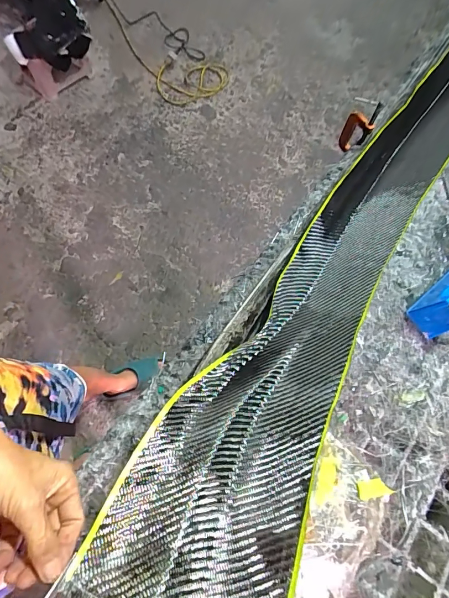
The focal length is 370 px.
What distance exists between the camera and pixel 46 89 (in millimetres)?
1747

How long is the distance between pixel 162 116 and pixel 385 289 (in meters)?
1.494

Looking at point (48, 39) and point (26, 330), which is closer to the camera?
point (26, 330)

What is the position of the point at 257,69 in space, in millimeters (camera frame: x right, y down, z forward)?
(162, -1110, 1792)

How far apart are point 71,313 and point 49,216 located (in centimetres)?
44.4

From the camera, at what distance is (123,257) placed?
147.5 cm

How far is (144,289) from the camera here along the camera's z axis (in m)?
1.444

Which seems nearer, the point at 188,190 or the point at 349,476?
the point at 349,476

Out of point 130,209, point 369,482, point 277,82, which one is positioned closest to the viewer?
point 369,482

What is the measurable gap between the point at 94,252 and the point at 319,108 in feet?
3.993

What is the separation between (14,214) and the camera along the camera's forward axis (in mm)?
1529

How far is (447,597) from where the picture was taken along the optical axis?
486mm

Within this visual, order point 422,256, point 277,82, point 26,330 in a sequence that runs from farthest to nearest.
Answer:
point 277,82 → point 26,330 → point 422,256

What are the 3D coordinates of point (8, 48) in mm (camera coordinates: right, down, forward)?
(-1007, -1167, 1725)

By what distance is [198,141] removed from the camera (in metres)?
1.692

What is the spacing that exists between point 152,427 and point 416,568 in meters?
0.414

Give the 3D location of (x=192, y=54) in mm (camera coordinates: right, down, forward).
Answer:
(-167, -1262, 1913)

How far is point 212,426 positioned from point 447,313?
0.398 metres

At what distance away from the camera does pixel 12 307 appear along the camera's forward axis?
4.623 ft

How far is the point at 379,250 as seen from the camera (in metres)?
0.550

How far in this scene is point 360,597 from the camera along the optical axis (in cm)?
47.1

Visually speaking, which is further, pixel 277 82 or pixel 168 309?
pixel 277 82

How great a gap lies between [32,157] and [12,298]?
0.688 meters
